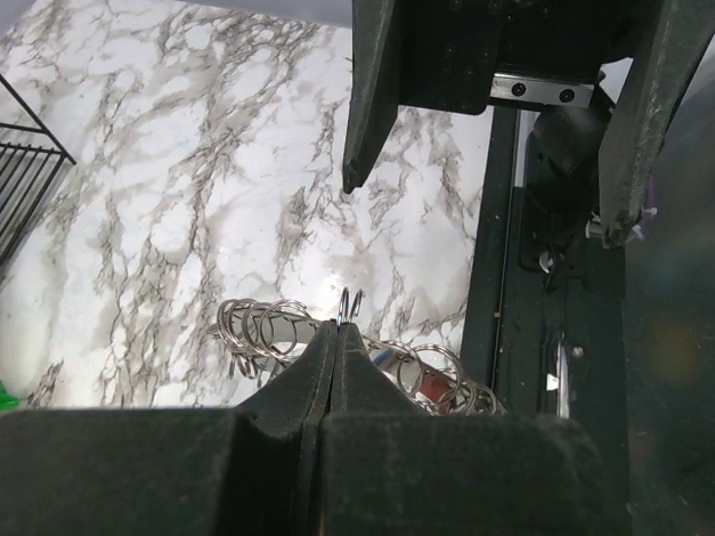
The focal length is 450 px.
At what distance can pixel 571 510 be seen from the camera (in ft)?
0.09

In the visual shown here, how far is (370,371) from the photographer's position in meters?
0.10

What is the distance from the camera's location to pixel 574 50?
0.18m

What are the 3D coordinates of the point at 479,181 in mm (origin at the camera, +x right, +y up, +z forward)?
(147, 103, 537)

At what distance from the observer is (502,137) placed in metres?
0.57

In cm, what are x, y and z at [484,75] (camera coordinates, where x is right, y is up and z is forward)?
(5.3, 8.1, 18.9)

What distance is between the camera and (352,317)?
1.493ft

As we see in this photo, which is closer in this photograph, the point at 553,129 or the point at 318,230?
the point at 553,129

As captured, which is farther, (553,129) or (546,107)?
(553,129)

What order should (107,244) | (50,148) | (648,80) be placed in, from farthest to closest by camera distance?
(50,148) → (107,244) → (648,80)

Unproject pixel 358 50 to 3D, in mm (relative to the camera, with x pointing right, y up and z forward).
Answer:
(0, 72, 149)

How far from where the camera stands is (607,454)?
0.40 metres

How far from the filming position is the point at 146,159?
1.792ft

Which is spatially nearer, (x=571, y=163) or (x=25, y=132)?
(x=571, y=163)

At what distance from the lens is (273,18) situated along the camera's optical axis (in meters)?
0.67

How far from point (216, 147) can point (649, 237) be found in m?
0.52

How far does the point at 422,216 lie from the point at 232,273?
0.22m

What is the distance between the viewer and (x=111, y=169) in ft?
1.77

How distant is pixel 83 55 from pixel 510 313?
0.67m

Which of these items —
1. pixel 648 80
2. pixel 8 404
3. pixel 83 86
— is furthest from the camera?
pixel 83 86

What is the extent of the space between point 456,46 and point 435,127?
1.338 feet

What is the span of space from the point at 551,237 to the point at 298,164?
306 mm

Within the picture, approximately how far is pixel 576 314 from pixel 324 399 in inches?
17.37
